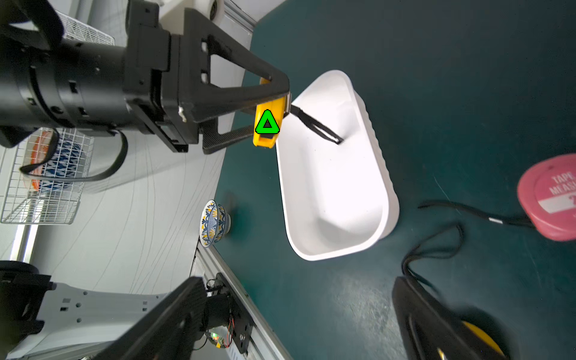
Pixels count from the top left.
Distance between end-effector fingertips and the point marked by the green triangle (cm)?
The gap is 12.4 centimeters.
